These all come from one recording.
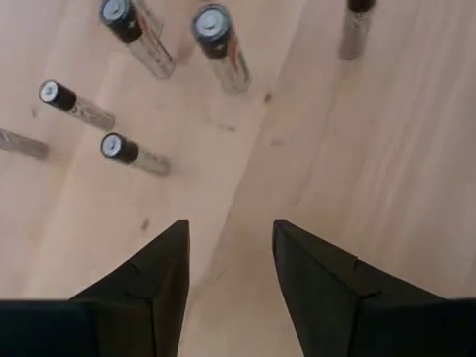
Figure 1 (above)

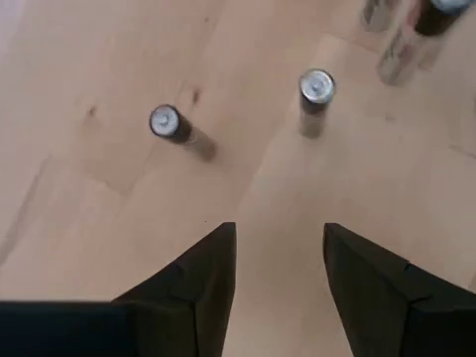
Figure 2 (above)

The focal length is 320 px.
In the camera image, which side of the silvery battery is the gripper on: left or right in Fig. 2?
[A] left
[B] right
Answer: [A]
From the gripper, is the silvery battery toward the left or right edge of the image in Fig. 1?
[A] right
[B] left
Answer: [B]
